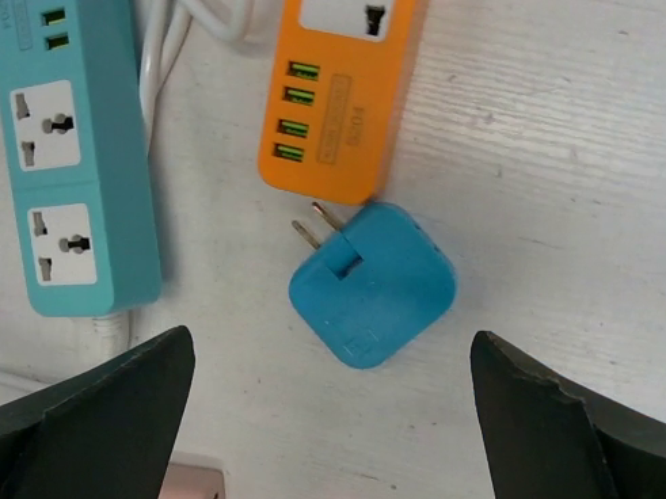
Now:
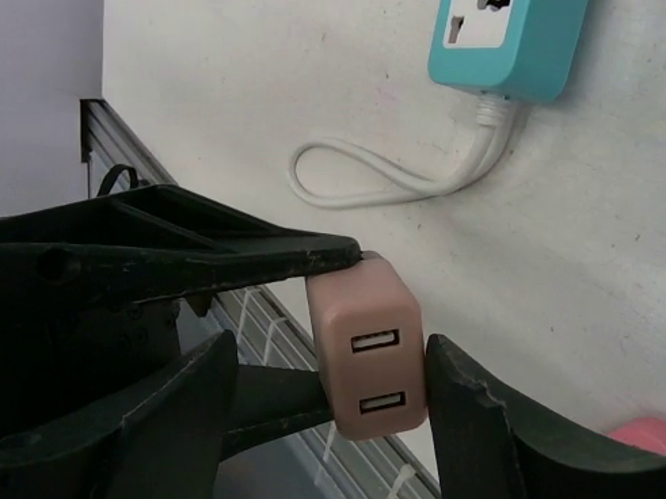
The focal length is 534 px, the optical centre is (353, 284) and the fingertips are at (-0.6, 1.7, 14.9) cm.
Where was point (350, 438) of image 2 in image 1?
out of view
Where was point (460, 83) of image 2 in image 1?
[69, 314]
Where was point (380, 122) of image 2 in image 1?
out of view
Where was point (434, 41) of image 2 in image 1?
[27, 276]
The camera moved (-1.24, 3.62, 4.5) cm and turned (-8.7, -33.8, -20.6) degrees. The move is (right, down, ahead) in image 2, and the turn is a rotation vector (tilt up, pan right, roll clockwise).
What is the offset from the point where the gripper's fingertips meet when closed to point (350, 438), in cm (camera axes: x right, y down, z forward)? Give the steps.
Match in image 1: out of view, so can't triangulate
Depth ≈ 14.7 cm
Right of the camera = (x − centre x) × depth ÷ focal length = (350 − 353) × 14.7 ÷ 534 = -0.1 cm
Down from the camera = (y − centre y) × depth ÷ focal length = (438 − 284) × 14.7 ÷ 534 = 4.2 cm
From the fingertips = (right, down, depth) − fingertips = (-0.1, 4.2, 14.7) − (-0.6, 1.7, 14.9) = (0.5, 2.5, -0.2) cm
Would the fingertips close on that exact spot? maybe
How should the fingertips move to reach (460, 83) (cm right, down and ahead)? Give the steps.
Match in image 1: (69, 314)
Lens distortion: small
Corrected for the turn = (69, 314) rotated by (8.7, 33.8, 20.6) degrees = (421, 195)
Shift in y = 195 − 83 = 112 px
Pixels from centre = 195 − 284 = -89 px
Depth = (focal length × move down − pixels from centre × move ahead) ÷ shift = (534 × 3.62 − (-89) × 4.5) ÷ 112 = (1933.08 − (-400.5)) ÷ 112 = 2333.58 ÷ 112 = 20.8 cm
Right of the camera = (x − centre x) × depth ÷ focal length = (460 − 353) × 20.8 ÷ 534 = 4.2 cm
Down from the camera = (y − centre y) × depth ÷ focal length = (83 − 284) × 20.8 ÷ 534 = -7.8 cm
From the fingertips = (right, down, depth) − fingertips = (4.2, -7.8, 20.8) − (-0.6, 1.7, 14.9) = (4.8, -9.5, 5.9) cm
Would the fingertips close on that exact spot? no
